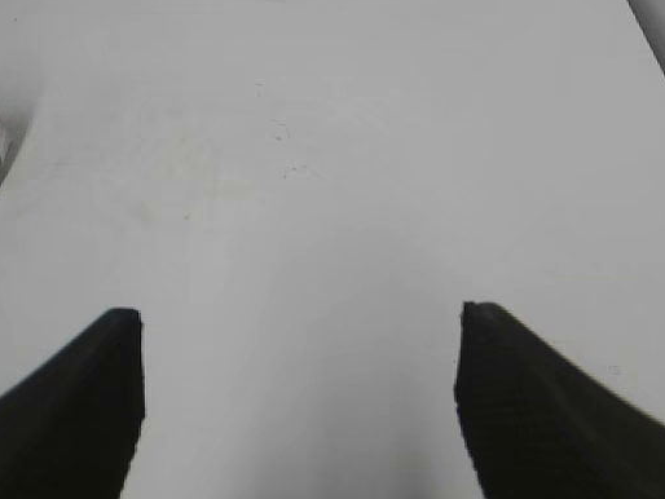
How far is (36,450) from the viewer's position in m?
0.08

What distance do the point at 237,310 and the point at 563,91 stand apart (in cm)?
32.8

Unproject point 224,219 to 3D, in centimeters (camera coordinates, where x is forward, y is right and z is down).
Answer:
(43.2, -7.4, -2.1)

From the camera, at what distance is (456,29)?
0.56 m

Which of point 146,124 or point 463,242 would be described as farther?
point 146,124

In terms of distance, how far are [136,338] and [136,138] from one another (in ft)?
1.25

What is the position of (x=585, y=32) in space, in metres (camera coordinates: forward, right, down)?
(0.571, 0.226, -0.194)

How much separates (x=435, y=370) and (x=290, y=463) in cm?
10.0

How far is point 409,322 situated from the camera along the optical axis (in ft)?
1.31

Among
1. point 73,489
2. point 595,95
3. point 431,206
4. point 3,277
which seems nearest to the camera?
point 73,489

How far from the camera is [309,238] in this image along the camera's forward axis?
428 millimetres

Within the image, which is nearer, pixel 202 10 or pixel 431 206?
pixel 431 206

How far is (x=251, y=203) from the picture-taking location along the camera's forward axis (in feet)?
1.45

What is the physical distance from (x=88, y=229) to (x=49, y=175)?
59mm

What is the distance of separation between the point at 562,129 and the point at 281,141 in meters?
0.22

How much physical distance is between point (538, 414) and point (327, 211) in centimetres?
35.7

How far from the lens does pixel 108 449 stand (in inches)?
4.00

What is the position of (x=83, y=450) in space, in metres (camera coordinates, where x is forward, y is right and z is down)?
(0.092, -0.036, 0.029)

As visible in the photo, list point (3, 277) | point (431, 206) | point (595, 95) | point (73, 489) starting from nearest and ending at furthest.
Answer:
point (73, 489) < point (3, 277) < point (431, 206) < point (595, 95)

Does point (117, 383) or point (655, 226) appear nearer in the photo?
point (117, 383)

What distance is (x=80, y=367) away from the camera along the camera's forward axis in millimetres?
93

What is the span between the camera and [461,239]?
0.44 m

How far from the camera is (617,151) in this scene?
1.610 feet
